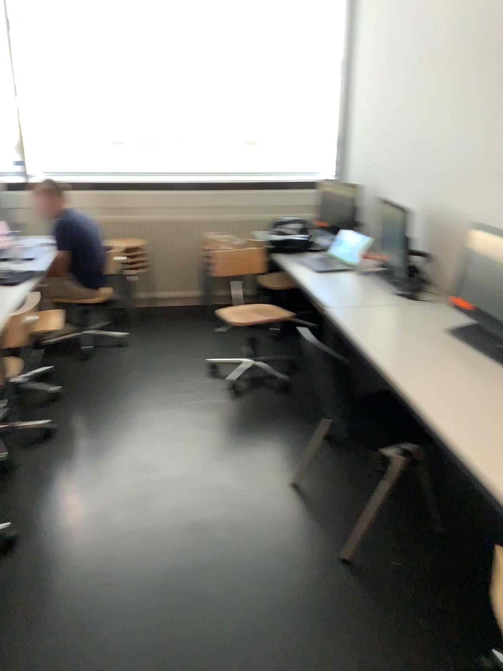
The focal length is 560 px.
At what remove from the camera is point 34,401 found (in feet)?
8.79

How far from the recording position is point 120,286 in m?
4.47

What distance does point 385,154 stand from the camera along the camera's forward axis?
428 cm

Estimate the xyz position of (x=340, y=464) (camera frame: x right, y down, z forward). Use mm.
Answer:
(447, 674, 2768)

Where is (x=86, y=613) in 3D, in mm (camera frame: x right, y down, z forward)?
(-561, 975, 1907)

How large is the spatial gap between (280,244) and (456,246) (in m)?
1.54

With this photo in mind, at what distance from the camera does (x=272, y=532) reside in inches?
90.5

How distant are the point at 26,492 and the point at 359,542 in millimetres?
1472

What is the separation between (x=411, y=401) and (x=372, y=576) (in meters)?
0.69

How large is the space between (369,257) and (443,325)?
4.08 ft

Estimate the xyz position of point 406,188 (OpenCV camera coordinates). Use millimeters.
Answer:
(1079, -966, 3865)

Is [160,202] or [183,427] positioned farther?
[160,202]

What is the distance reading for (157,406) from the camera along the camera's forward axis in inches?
130

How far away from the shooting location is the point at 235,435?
119 inches

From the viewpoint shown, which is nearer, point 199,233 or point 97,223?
point 97,223

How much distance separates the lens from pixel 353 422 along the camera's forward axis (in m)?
2.95

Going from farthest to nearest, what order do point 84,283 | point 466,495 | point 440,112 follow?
1. point 84,283
2. point 440,112
3. point 466,495

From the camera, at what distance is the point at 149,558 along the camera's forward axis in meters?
2.15

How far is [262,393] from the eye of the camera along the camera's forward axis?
351cm

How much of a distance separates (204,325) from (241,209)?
1.12 meters

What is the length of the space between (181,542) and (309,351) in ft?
6.83

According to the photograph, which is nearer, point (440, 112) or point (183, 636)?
point (183, 636)

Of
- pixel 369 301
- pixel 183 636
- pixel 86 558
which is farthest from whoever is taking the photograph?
pixel 369 301
